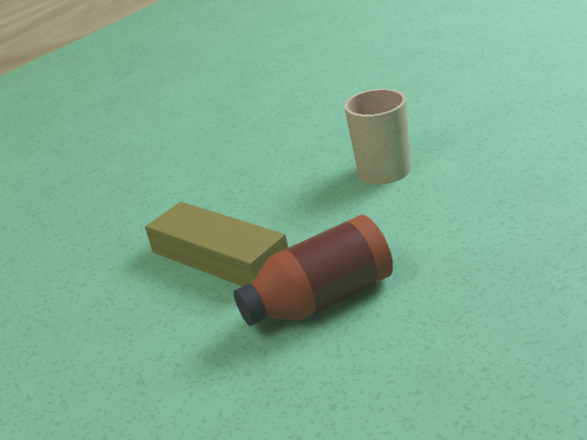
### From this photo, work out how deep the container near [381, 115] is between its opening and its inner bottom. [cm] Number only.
7

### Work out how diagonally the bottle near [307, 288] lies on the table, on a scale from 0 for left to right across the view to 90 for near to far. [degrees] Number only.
28

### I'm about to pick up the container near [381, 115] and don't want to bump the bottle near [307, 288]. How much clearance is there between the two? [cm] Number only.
12

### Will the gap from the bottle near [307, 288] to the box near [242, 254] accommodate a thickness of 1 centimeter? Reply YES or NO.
YES

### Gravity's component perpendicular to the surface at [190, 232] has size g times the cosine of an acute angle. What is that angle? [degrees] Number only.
0

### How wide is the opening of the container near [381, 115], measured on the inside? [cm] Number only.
5

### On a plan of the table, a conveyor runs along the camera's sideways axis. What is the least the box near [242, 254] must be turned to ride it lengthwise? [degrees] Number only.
39

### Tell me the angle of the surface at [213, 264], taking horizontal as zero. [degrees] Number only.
90

